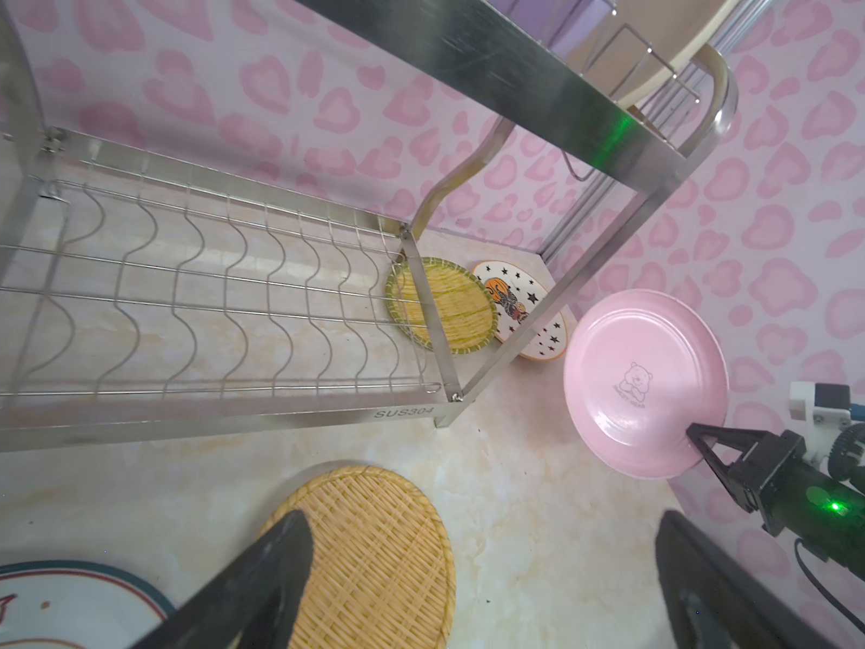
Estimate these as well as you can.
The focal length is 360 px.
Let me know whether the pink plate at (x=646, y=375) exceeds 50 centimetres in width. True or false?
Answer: False.
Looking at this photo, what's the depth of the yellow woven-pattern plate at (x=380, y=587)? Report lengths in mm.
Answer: About 318 millimetres from the camera.
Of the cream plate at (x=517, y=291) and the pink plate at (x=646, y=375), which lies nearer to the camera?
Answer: The pink plate is in front.
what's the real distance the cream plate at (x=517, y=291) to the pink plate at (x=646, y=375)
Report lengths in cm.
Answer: About 33.3 centimetres.
